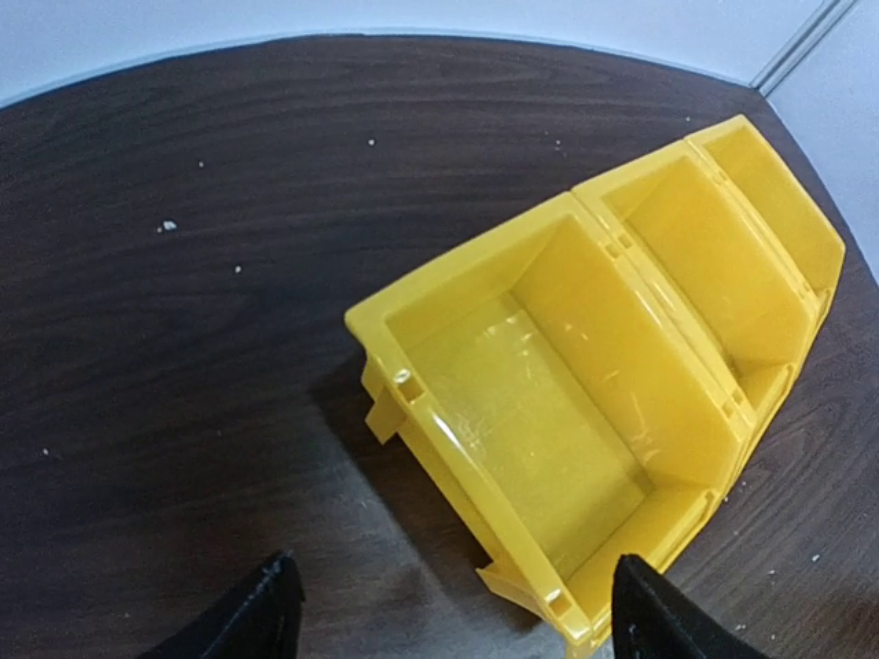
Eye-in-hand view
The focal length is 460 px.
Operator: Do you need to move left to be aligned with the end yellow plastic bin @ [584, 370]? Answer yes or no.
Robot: No
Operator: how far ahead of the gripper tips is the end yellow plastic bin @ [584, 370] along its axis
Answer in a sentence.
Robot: Counting only the direction the gripper points, the end yellow plastic bin @ [584, 370] is ahead of the jaw tips by 15.5 cm.
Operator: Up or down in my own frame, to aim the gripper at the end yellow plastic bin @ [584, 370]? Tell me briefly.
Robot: The gripper should go down.
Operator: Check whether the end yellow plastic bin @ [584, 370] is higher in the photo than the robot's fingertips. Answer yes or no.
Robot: Yes.
